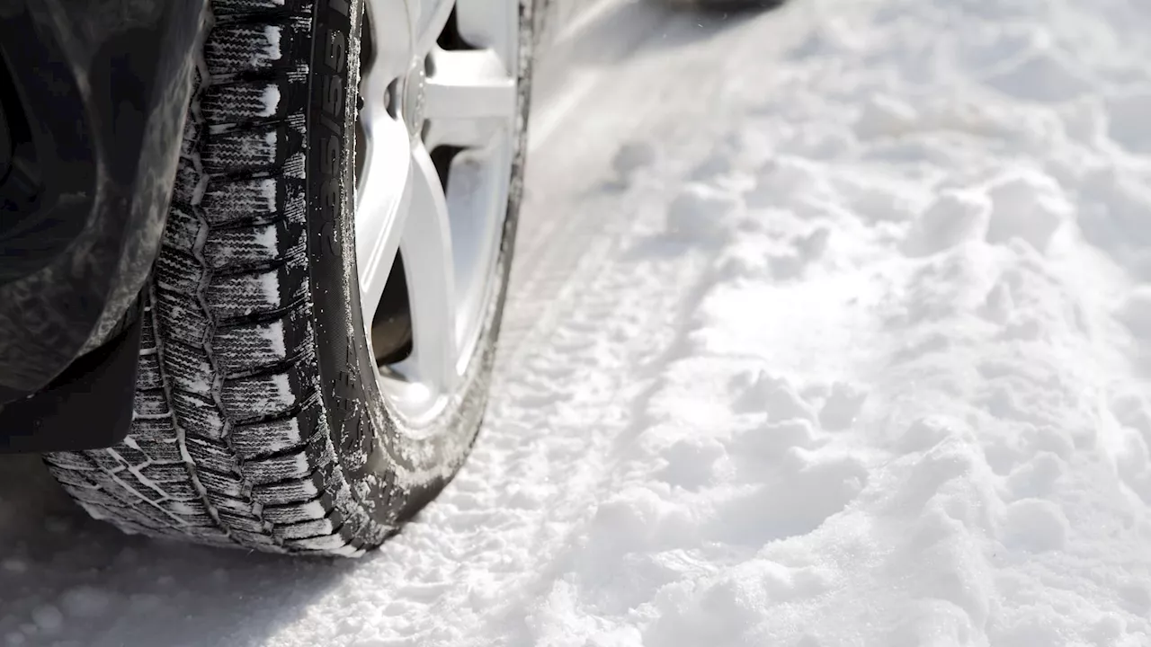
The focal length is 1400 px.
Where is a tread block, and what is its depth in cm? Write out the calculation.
Position in the image: (254, 244)
Edges: (204, 252), (303, 237)
Size in pixels = √((303 - 204)² + (252 - 237)²) = 100 px
Physical size ≈ 4.4 cm
Distance from the camera = focal length × physical size / size in pixels = 1400 × 4.4 / 100 = 61.6 cm
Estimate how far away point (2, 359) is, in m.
0.564
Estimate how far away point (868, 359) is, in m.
0.936
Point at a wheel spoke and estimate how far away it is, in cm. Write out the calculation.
Position in the image: (430, 278)
Edges: (420, 146), (441, 393)
Size in pixels = √((441 - 420)² + (393 - 146)²) = 248 px
Physical size ≈ 15.1 cm
Distance from the camera = focal length × physical size / size in pixels = 1400 × 15.1 / 248 = 85.2 cm
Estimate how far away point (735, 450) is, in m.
0.846
